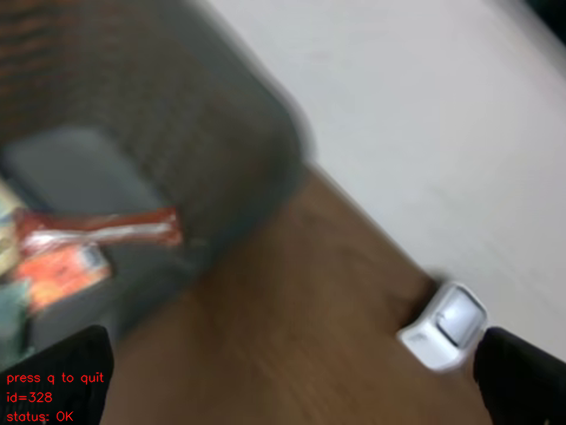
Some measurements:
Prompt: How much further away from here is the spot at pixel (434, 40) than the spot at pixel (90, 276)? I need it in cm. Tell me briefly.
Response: Roughly 7 cm.

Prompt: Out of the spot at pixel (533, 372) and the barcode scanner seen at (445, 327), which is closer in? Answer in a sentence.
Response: The spot at pixel (533, 372) sits closer.

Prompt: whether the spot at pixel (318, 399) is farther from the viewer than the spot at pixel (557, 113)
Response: Yes.

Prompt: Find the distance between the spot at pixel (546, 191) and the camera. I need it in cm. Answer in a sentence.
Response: I'd estimate 51 cm.

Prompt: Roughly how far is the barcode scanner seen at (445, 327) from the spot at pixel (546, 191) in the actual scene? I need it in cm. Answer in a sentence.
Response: The distance is about 25 cm.

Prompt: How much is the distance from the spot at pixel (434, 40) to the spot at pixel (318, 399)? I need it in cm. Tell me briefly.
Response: Around 50 cm.

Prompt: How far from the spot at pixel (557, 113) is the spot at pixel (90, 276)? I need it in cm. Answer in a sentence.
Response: It's about 57 cm.

